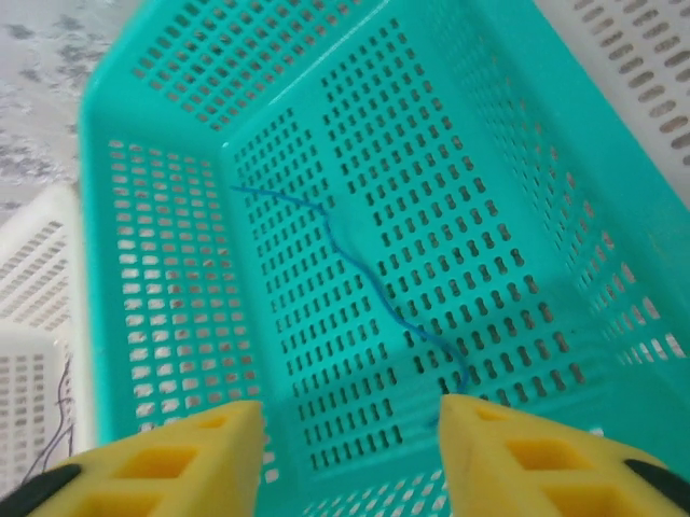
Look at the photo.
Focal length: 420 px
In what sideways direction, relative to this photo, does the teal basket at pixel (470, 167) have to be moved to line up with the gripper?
Left.
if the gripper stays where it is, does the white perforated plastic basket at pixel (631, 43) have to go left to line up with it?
Yes.
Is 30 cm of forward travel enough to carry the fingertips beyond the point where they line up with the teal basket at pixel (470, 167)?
Yes.
